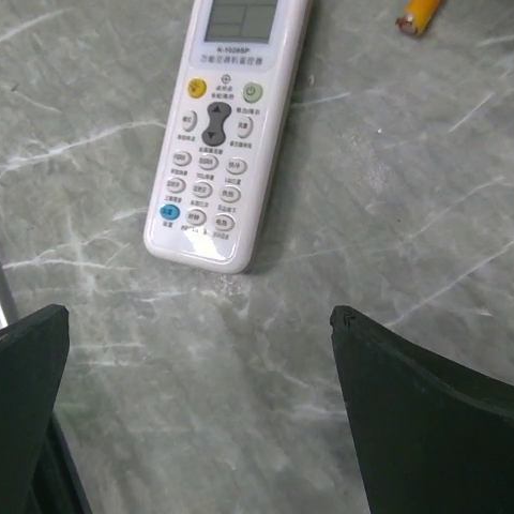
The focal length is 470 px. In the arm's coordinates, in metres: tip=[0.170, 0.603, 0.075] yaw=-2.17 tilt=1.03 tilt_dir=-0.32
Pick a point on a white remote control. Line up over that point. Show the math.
White remote control: pixel (245, 32)
Where the gripper would land: (259, 310)
Error right in the picture ≈ 0.005 m (as if seen from straight overhead; perspective puts the point's pixel left of the landing spot)
Error up in the picture ≈ 0.112 m
Picture right, in the arm's axes = (cos(yaw), sin(yaw)) = (cos(-2.17), sin(-2.17)) = (-0.564, -0.826)
Picture up, in the arm's axes = (-sin(yaw), cos(yaw)) = (0.826, -0.564)
Move = error right × picture right + error up × picture up = 0.005 × (-0.564, -0.826) + 0.112 × (0.826, -0.564) = (0.090, -0.067) m
Target = tip + move = (0.170, 0.603) + (0.090, -0.067) = (0.260, 0.536) m
Distance to move = √(0.090² + (-0.067)²) = 0.112 m
Lined up already (within 0.02 m)? 0.112 ≥ 0.02, so no
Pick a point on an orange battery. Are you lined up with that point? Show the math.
Orange battery: pixel (412, 21)
Where the gripper would land: (259, 310)
Error right in the picture ≈ 0.067 m
Error up in the picture ≈ 0.110 m
Picture right, in the arm's axes = (cos(yaw), sin(yaw)) = (cos(-2.17), sin(-2.17)) = (-0.564, -0.826)
Picture up, in the arm's axes = (-sin(yaw), cos(yaw)) = (0.826, -0.564)
Move = error right × picture right + error up × picture up = 0.067 × (-0.564, -0.826) + 0.110 × (0.826, -0.564) = (0.053, -0.117) m
Target = tip + move = (0.170, 0.603) + (0.053, -0.117) = (0.223, 0.486) m
Distance to move = √(0.053² + (-0.117)²) = 0.128 m
Lined up (within 0.02 m)? 0.128 ≥ 0.02, so no
